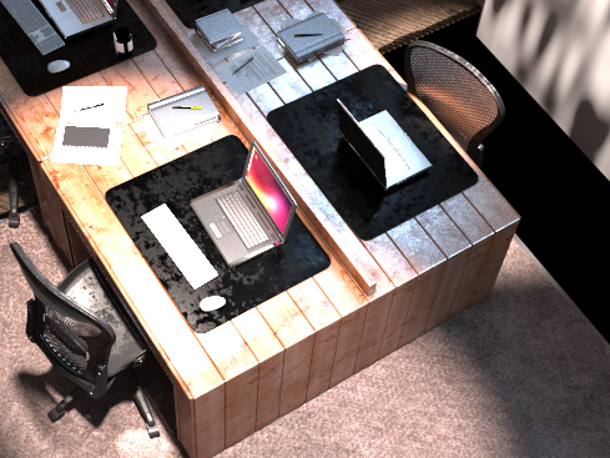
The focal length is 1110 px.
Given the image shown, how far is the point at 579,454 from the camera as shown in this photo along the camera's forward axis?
5241 mm

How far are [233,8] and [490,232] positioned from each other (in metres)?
1.79

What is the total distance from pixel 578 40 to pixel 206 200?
7.15 ft

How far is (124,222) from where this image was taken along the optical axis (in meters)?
4.93

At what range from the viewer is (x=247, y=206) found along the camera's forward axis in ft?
16.4

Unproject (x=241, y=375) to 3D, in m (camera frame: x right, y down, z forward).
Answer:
(-0.26, 0.60, 4.59)

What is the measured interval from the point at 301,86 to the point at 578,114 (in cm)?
162

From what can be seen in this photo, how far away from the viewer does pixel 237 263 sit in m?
4.84

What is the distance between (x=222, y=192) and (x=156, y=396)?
1.04 meters

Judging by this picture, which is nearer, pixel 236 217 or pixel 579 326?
pixel 236 217

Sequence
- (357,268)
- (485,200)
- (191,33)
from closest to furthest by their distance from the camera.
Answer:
(357,268) < (485,200) < (191,33)

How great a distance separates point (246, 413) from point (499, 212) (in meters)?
1.47

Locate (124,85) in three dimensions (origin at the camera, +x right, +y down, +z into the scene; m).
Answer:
(-0.86, -0.69, 5.37)

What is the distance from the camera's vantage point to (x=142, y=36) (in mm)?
5535

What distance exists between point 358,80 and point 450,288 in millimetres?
1130

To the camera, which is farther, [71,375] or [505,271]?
[505,271]

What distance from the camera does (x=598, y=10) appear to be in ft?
17.9

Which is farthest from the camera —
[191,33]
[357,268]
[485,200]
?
[191,33]

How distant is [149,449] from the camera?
5.15 metres

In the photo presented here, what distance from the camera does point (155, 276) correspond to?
4.81 meters

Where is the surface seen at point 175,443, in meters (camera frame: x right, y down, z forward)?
(-0.59, 0.99, 5.17)

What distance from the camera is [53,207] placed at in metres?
5.35
